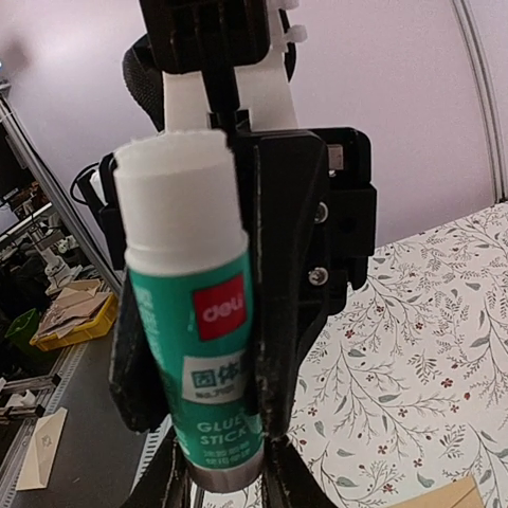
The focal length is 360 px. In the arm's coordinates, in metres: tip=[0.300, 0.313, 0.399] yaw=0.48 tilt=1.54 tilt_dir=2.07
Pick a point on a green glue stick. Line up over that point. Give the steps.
Green glue stick: at (174, 177)
Where the gripper would land: (224, 436)
Gap right in the picture ≈ 0.026 m (measured in the arm's xy plane; from this camera angle, the point appears left of the landing spot)
Gap up in the picture ≈ -0.013 m (measured in the arm's xy plane; from this camera angle, the point appears above the landing spot)
Picture right, in the arm's axes = (cos(yaw), sin(yaw)) = (cos(0.48), sin(0.48)) = (0.887, 0.462)
Picture up, in the arm's axes = (-sin(yaw), cos(yaw)) = (-0.462, 0.887)
Move = gap right · picture right + gap up · picture up = 0.026 · (0.887, 0.462) + (-0.013) · (-0.462, 0.887) = (0.029, 0.000) m
Goal = tip + move = (0.300, 0.313) + (0.029, 0.000) = (0.329, 0.313) m
Length of the move = √(0.029² + 0.000²) = 0.029 m
Lined up before moving (within 0.02 m)? 0.029 ≥ 0.02, so no
